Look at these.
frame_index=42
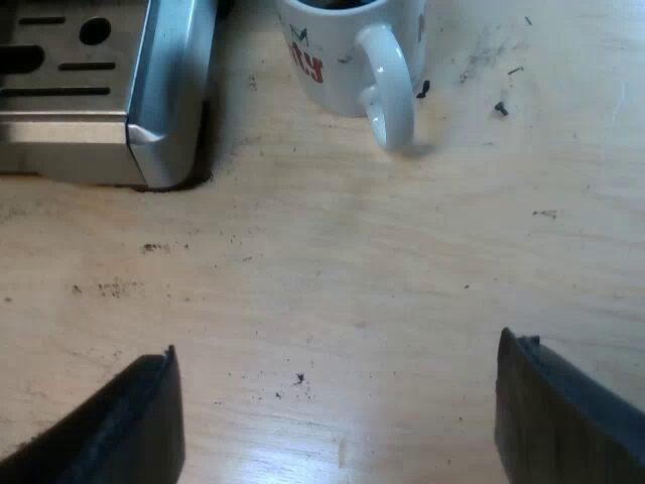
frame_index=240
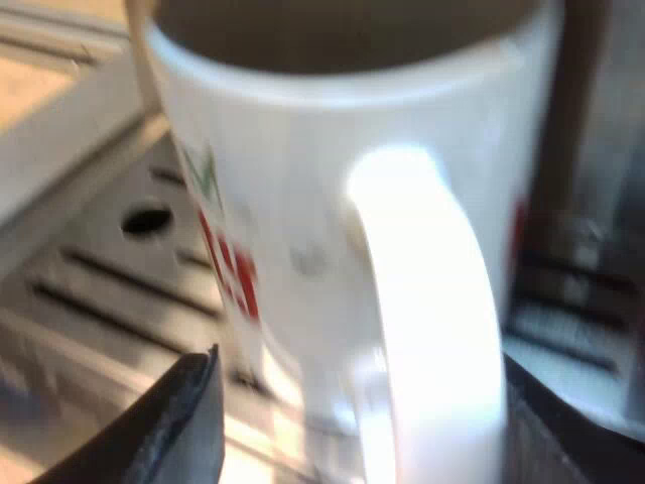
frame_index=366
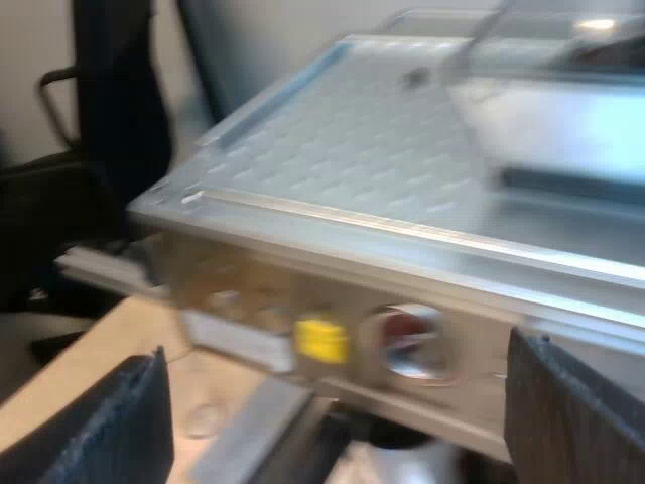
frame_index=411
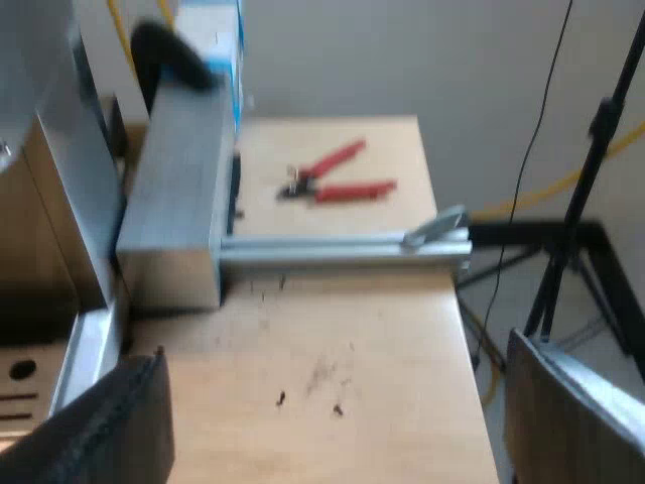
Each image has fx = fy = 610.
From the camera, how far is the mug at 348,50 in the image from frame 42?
It's about 32.2 centimetres away.
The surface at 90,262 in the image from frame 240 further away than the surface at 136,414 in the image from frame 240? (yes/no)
yes
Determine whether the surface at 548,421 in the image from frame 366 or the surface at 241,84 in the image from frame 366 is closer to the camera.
The surface at 548,421 in the image from frame 366 is nearer the lens.
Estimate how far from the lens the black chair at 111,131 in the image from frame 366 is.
Around 109.3 centimetres.
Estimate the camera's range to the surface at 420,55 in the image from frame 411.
127.0 centimetres.
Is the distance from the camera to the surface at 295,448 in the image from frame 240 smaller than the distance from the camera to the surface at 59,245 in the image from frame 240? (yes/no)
yes
